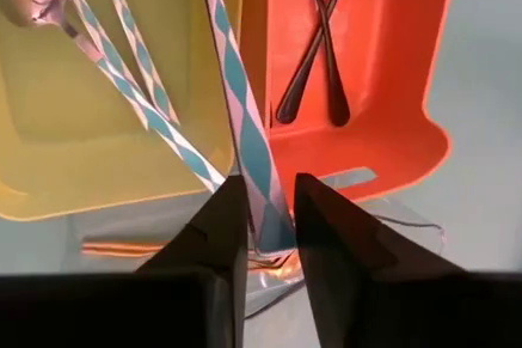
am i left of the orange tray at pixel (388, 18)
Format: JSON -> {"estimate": true}
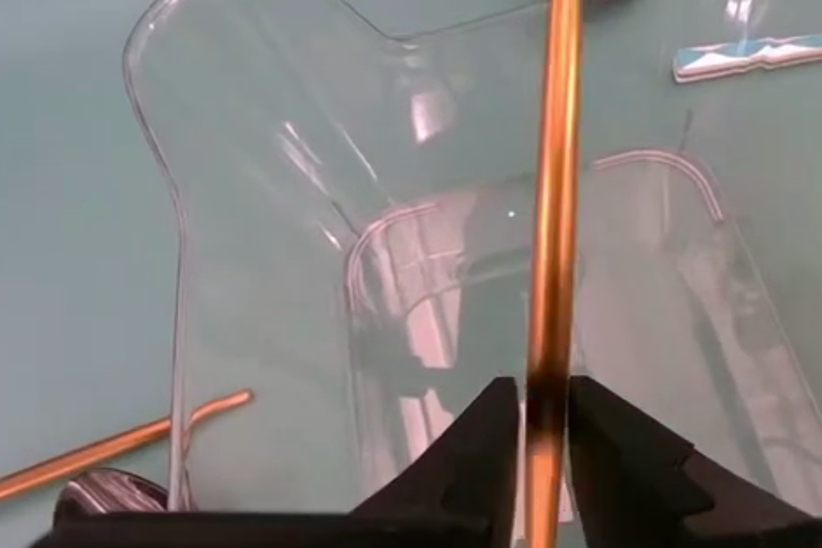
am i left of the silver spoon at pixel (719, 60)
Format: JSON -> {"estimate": true}
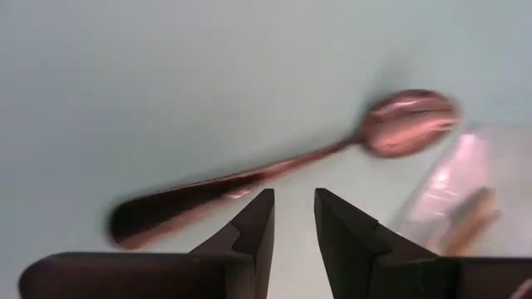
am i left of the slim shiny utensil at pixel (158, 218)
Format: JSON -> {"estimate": false}
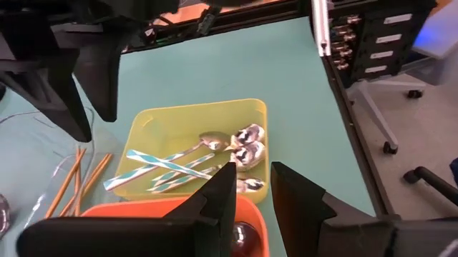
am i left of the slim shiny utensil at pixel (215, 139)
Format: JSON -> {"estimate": false}
